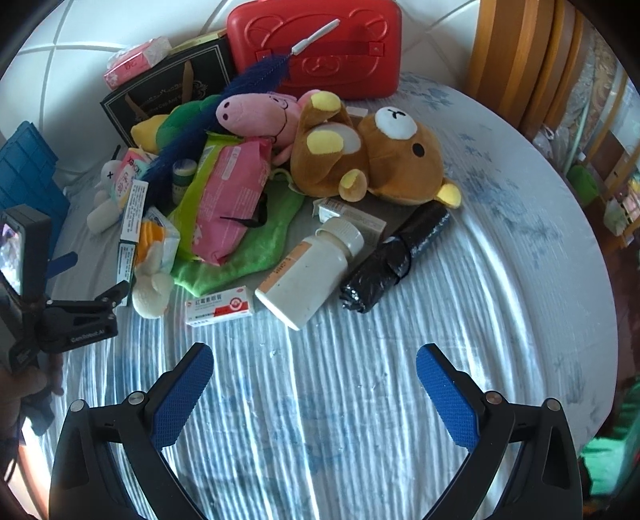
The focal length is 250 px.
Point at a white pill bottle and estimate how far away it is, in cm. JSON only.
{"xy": [310, 273], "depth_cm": 19.9}
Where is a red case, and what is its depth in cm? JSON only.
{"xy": [350, 73], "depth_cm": 31.8}
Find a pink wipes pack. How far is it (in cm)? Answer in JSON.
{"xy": [236, 181], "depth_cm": 22.7}
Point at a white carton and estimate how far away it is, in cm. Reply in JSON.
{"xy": [232, 304], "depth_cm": 22.8}
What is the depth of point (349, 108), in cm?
27.9
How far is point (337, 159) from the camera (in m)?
0.189
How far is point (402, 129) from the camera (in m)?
0.194
